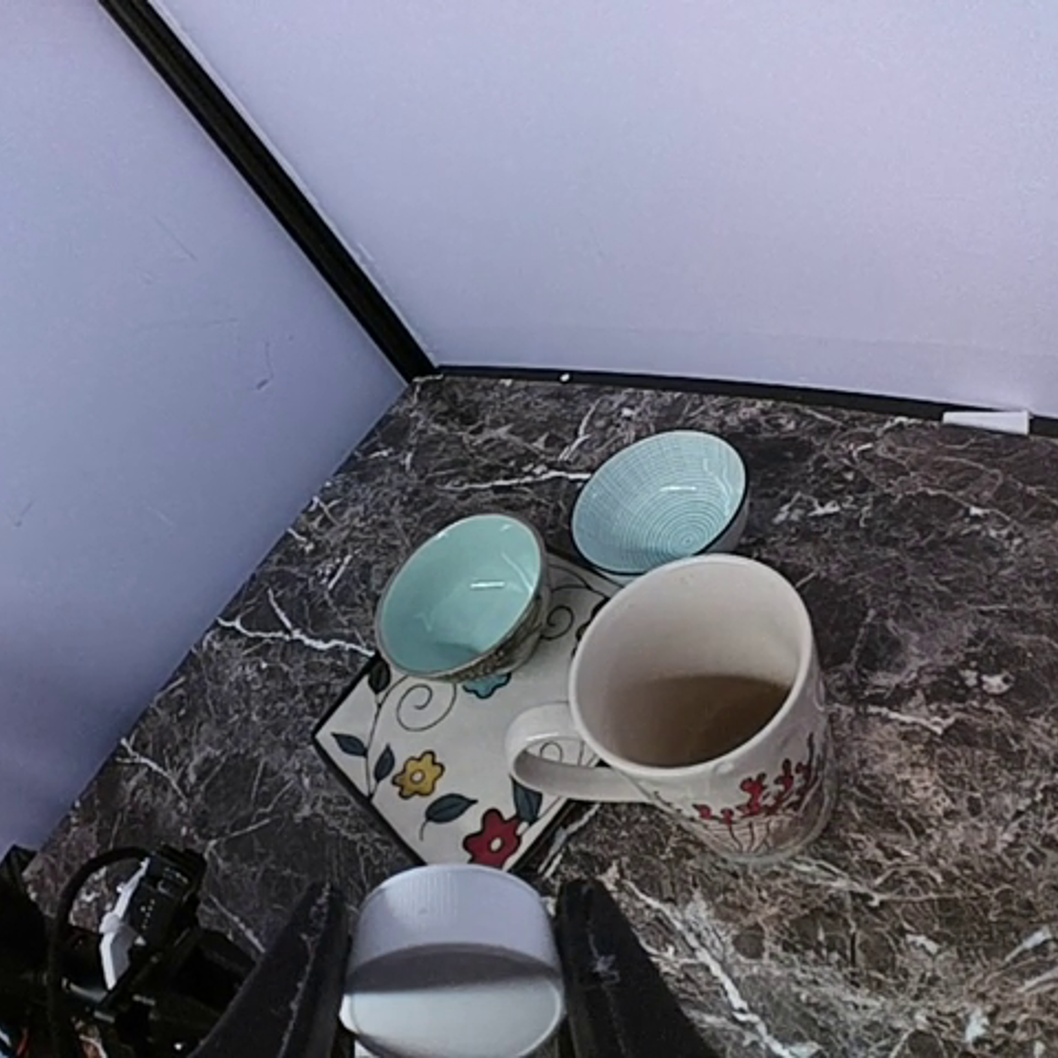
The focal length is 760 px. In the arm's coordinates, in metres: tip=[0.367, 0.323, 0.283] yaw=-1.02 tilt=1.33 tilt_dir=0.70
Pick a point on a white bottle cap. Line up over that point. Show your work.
White bottle cap: at (452, 964)
Going straight down, the gripper lands at: (454, 914)
Gap right in the picture ≈ 0.003 m
Gap up in the picture ≈ -0.009 m
Picture right, in the arm's axes = (cos(yaw), sin(yaw)) = (cos(-1.02), sin(-1.02)) = (0.523, -0.852)
Picture up, in the arm's axes = (-sin(yaw), cos(yaw)) = (0.852, 0.523)
Move = gap right * picture right + gap up * picture up = 0.003 * (0.523, -0.852) + (-0.009) * (0.852, 0.523) = (-0.006, -0.007) m
Target = tip + move = (0.367, 0.323) + (-0.006, -0.007) = (0.361, 0.316) m
Distance to move = sqrt((-0.006)^2 + (-0.007)^2) = 0.009 m
Lined up to begin with (within 0.02 m)? 0.009 < 0.02, so yes
